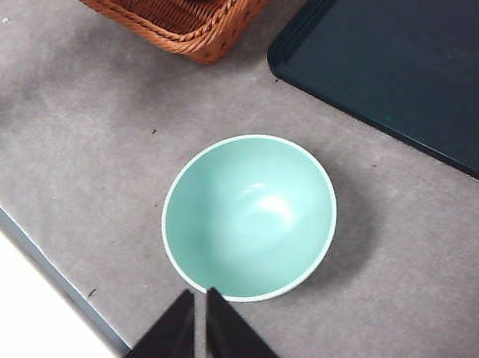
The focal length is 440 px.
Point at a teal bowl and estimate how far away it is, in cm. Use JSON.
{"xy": [250, 210], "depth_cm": 35.5}
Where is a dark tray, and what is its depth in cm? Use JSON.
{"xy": [397, 43], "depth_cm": 37.1}
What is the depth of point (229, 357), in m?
0.08
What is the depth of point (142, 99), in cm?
44.2
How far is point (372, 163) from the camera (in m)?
0.34
